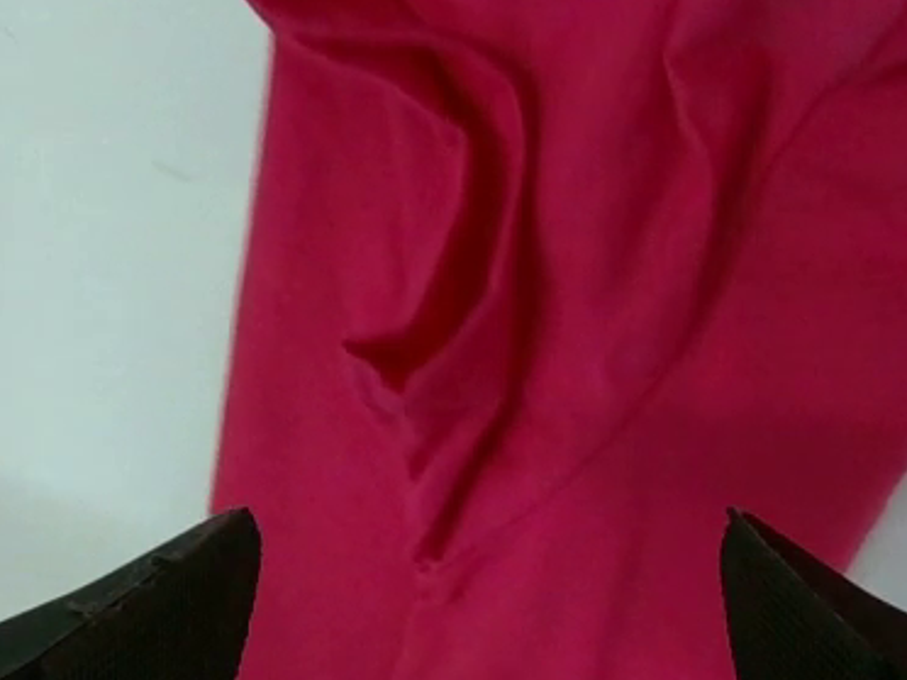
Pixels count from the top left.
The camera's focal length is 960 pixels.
Q: You're trying to reach the red cloth near (674, 166). Move left or right? Answer in a sentence.
A: The lateral correction needed for the red cloth near (674, 166) is to the right.
Q: Along the gripper's pointing direction, would the red cloth near (674, 166) lie beyond a 0.04 meters advance?
A: yes
